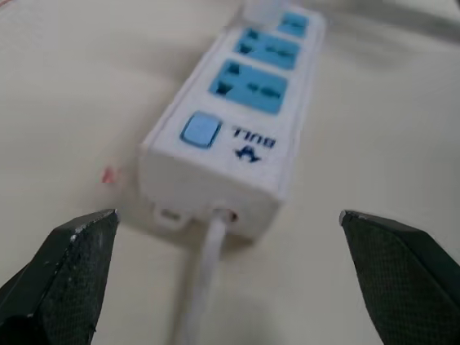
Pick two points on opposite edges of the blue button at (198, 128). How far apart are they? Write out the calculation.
True size ≈ 1.2 cm
Edge pixels: (188, 123), (215, 137)
Apparent size = √((215 - 188)² + (137 - 123)²) = 30 px
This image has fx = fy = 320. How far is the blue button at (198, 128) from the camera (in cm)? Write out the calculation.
Distance from the camera = focal length × true size / apparent size = 320 × 1.2 / 30 = 12.8 cm
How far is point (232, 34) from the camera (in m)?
0.183
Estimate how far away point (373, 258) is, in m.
0.084
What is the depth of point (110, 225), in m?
0.092
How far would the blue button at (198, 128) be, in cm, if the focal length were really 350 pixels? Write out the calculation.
Distance from the camera = focal length × true size / apparent size = 350 × 1.2 / 30 = 14.0 cm
